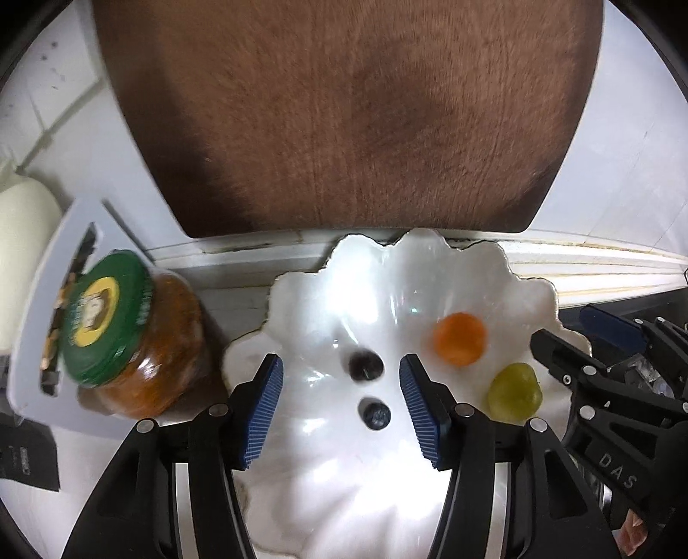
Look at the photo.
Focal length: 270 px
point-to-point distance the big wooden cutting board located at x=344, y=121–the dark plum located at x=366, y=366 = 17 cm
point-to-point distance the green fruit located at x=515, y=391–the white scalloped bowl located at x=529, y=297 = 8 cm
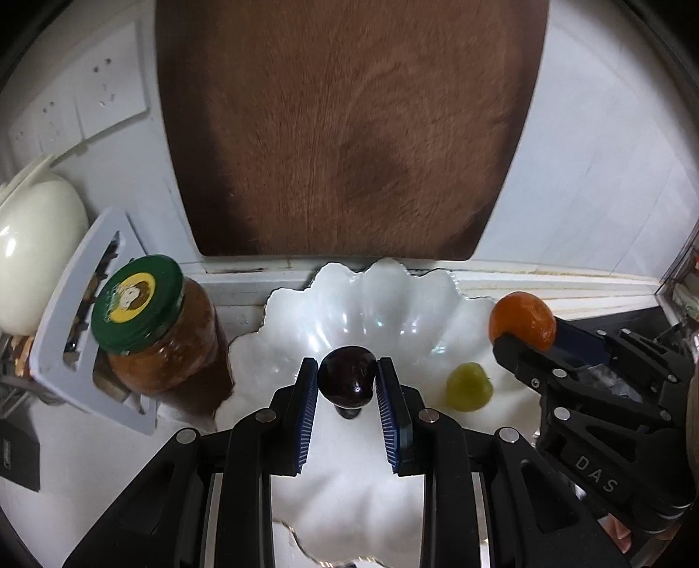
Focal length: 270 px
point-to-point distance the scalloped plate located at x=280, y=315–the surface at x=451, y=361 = 18 cm
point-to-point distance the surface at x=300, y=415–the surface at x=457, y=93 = 20 cm
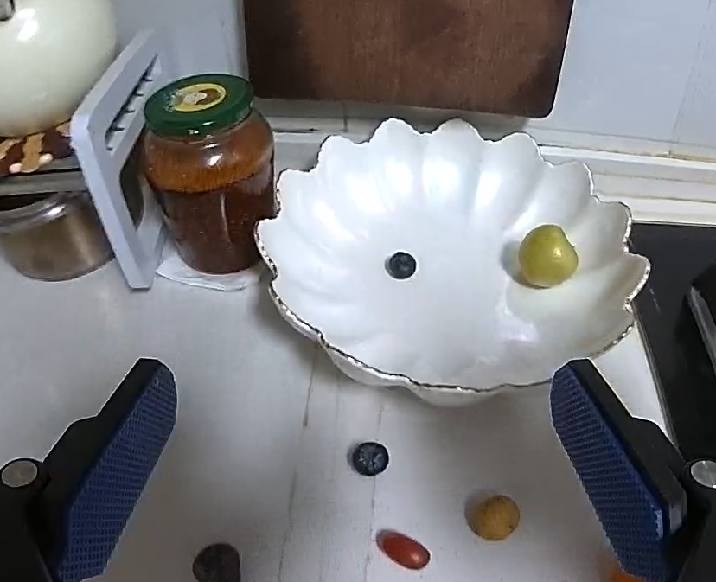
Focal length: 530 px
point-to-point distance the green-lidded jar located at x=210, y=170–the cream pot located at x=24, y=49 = 17 cm
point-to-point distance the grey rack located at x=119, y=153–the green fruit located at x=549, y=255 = 33 cm
